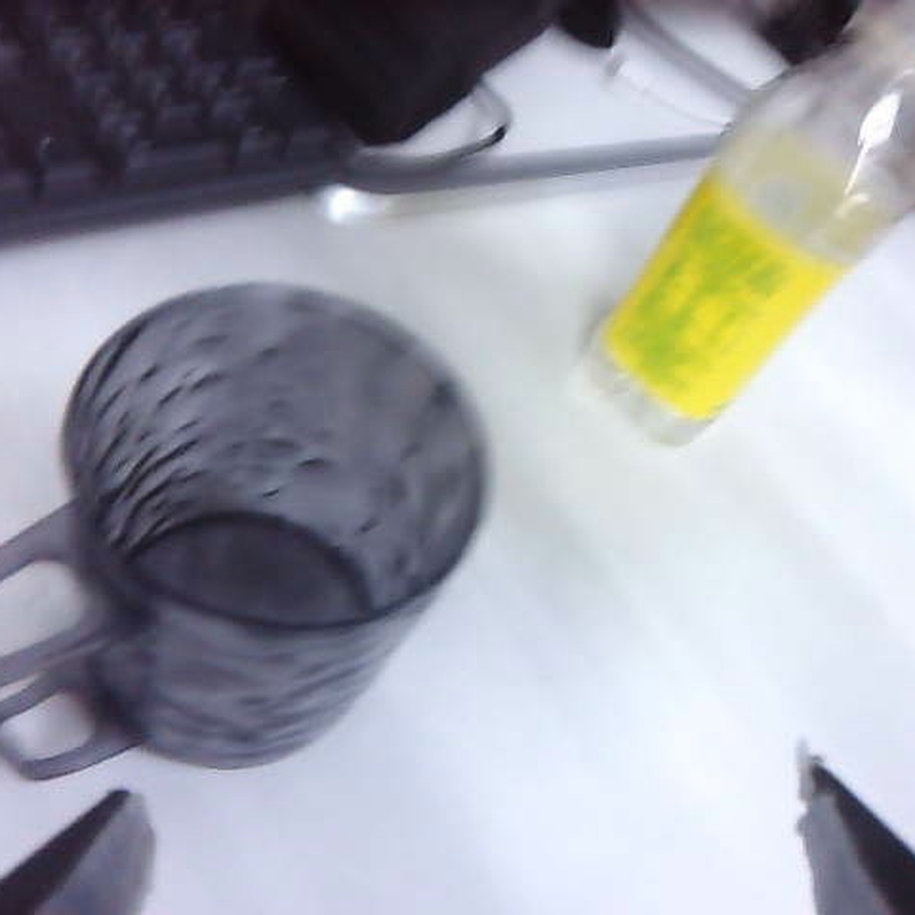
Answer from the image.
between the black keyboard located at [82, 113] and the dark cup, the one farther from the fingertips is the black keyboard.
To reach the black keyboard located at [82, 113], the bottle would have to move horizontally in the image, toward the left.
The way the bottle must go, vertically in the frame, to land at the dark cup is down.
